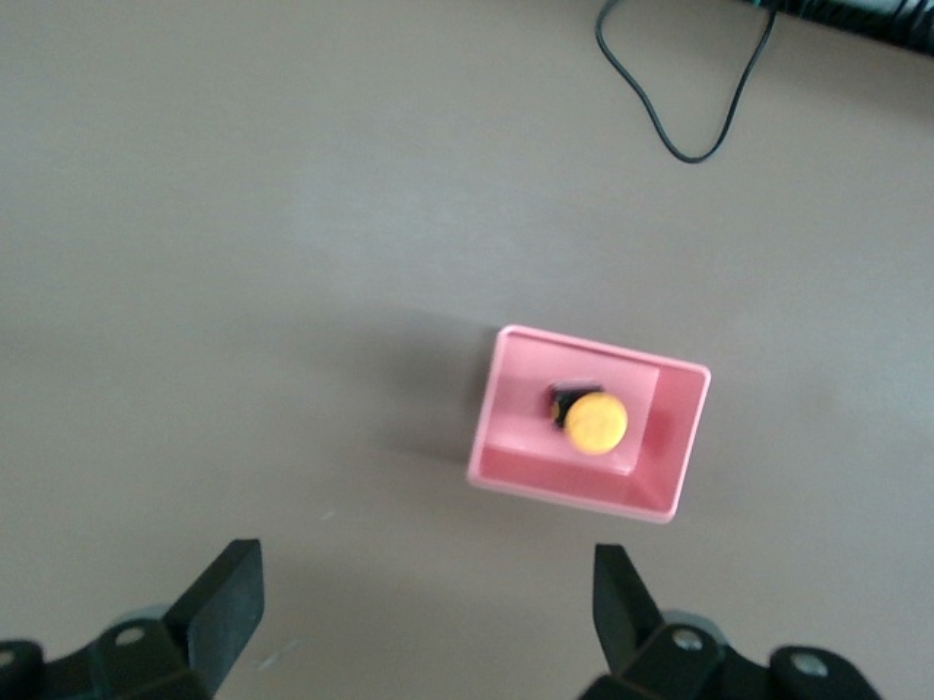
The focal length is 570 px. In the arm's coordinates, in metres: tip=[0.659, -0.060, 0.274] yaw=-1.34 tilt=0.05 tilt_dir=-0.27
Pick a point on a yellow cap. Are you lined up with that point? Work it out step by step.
Yellow cap: at (599, 419)
Where the gripper would land: (445, 402)
Offset right in the picture ≈ 0.100 m
Offset up in the picture ≈ 0.000 m
Picture right, in the arm's axes = (cos(yaw), sin(yaw)) = (cos(-1.34), sin(-1.34)) = (0.229, -0.973)
Picture up, in the arm's axes = (-sin(yaw), cos(yaw)) = (0.973, 0.229)
Move = offset right * picture right + offset up * picture up = 0.100 * (0.229, -0.973) + 0.000 * (0.973, 0.229) = (0.023, -0.097) m
New position = tip + move = (0.659, -0.060) + (0.023, -0.097) = (0.682, -0.157) m
Distance to move = sqrt(0.023^2 + (-0.097)^2) = 0.100 m
Lined up (within 0.02 m)? 0.100 >= 0.02, so no
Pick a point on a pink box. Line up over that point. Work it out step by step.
Pink box: at (523, 458)
Where the gripper would land: (445, 402)
Offset right in the picture ≈ 0.060 m
Offset up in the picture ≈ -0.044 m
Picture right, in the arm's axes = (cos(yaw), sin(yaw)) = (cos(-1.34), sin(-1.34)) = (0.229, -0.973)
Picture up, in the arm's axes = (-sin(yaw), cos(yaw)) = (0.973, 0.229)
Move = offset right * picture right + offset up * picture up = 0.060 * (0.229, -0.973) + (-0.044) * (0.973, 0.229) = (-0.029, -0.068) m
New position = tip + move = (0.659, -0.060) + (-0.029, -0.068) = (0.630, -0.128) m
Distance to move = sqrt((-0.029)^2 + (-0.068)^2) = 0.074 m
Already lined up (within 0.02 m)? 0.074 >= 0.02, so no
